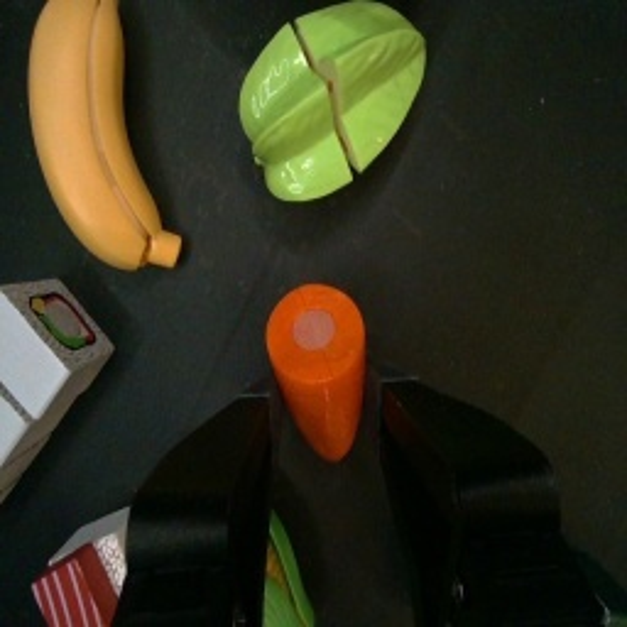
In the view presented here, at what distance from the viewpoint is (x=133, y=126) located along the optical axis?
0.165 m

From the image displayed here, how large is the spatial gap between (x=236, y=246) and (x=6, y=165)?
105mm

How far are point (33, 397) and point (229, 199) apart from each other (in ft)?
0.304

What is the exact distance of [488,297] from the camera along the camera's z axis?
0.561ft

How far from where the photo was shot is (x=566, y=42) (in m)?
0.160

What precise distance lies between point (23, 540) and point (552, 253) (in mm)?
267

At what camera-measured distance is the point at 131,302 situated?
17.2cm

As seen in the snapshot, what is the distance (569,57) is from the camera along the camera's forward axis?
0.527 feet

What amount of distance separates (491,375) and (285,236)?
0.104 metres

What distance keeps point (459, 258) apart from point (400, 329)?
35mm

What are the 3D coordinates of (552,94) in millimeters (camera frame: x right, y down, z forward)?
(101, -71, 162)

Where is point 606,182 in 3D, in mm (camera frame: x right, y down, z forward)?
(127, -44, 165)

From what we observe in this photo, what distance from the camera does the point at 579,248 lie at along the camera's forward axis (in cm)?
16.8

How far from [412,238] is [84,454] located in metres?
0.169

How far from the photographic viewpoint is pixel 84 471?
0.180m

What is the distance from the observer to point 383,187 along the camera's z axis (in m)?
0.166

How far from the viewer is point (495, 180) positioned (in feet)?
0.544

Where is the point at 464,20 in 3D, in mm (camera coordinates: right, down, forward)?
(63, -93, 159)
